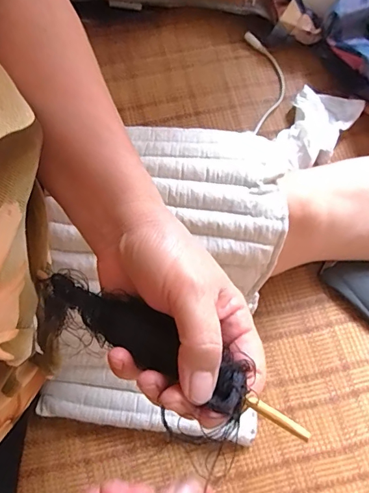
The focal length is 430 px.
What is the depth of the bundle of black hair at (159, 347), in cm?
25.2
